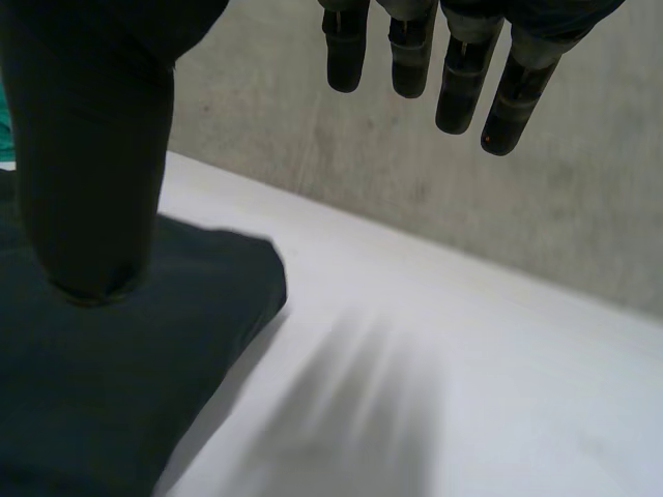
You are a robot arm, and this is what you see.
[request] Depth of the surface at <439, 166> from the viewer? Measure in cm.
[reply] 64.4cm, roughly.
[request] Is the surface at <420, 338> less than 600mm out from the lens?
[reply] Yep
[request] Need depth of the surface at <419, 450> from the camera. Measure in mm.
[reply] I'd estimate 239mm.
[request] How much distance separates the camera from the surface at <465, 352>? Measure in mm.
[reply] Estimated at 358mm.
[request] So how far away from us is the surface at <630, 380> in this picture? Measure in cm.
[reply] Estimated at 38.9cm.
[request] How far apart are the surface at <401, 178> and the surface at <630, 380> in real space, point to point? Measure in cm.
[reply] approx 40.6cm
